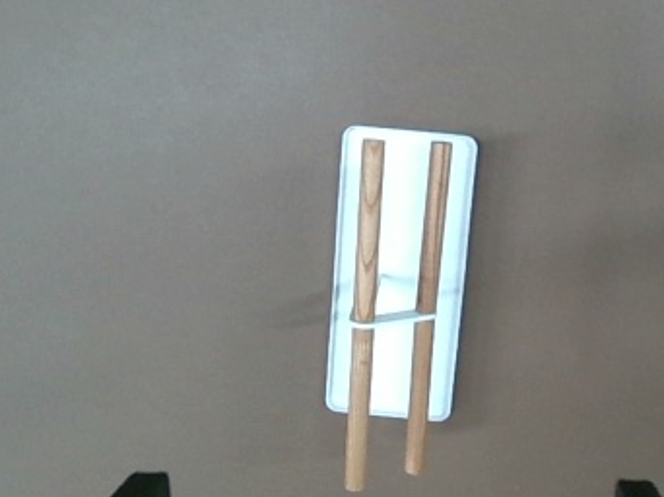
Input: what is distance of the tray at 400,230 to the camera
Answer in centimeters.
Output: 57.7
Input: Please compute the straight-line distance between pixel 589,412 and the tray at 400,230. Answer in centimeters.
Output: 22.7
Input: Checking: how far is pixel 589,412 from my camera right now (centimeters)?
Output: 61.3
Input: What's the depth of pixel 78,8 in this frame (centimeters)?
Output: 61.2
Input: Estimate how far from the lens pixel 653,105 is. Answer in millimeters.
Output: 558
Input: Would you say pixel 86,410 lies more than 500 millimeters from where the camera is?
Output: yes
